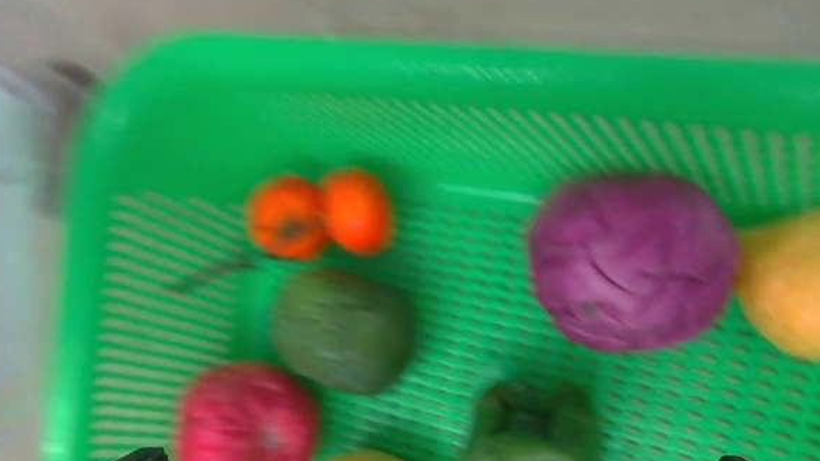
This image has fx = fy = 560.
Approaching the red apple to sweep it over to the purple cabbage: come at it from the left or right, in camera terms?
Left
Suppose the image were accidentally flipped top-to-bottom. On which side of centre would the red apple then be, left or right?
Left
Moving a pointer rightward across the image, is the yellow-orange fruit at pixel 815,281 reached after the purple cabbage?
Yes
